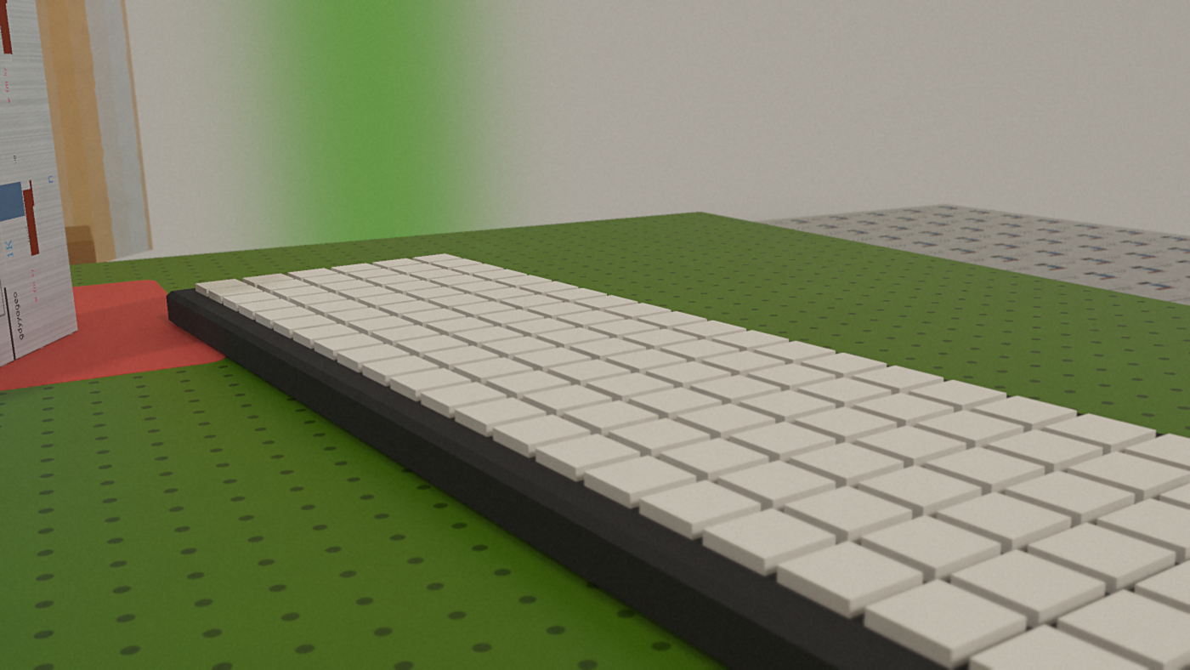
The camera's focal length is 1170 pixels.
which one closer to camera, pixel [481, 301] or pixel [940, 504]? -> Pixel [940, 504].
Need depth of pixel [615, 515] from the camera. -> 21.8 cm.
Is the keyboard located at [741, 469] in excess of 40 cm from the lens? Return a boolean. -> False
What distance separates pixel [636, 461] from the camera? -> 23.9 cm.
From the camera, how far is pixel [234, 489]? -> 28.0 cm.
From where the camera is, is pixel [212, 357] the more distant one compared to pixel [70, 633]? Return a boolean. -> True
